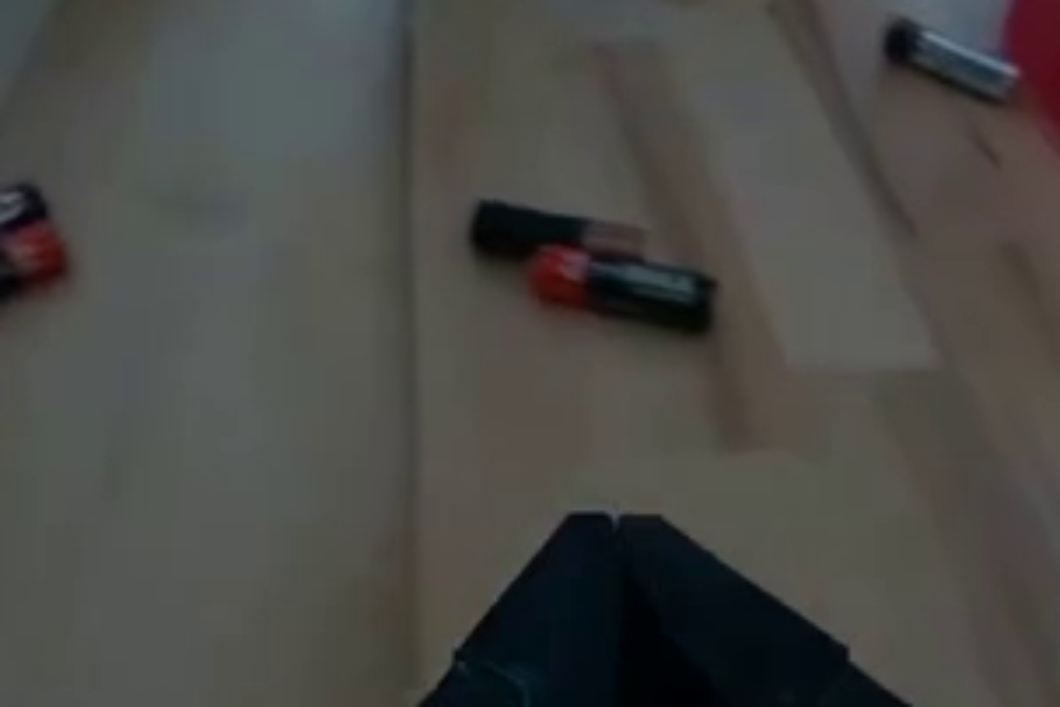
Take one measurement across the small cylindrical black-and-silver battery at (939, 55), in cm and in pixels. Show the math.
True size ~ 4.7 cm
Edges: (890, 36), (1016, 87)
Size in the image = sqrt((1016 - 890)**2 + (87 - 36)**2) = 136 px
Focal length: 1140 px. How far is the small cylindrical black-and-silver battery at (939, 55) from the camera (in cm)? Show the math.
Distance = focal length * true size / size in the image = 1140 * 4.7 / 136 = 39.4 cm
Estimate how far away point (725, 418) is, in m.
0.275
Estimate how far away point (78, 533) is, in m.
0.248
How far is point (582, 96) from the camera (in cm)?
38.4
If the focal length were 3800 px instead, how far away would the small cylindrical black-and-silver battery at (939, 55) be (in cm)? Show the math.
Distance = focal length * true size / size in the image = 3800 * 4.7 / 136 = 131.3 cm
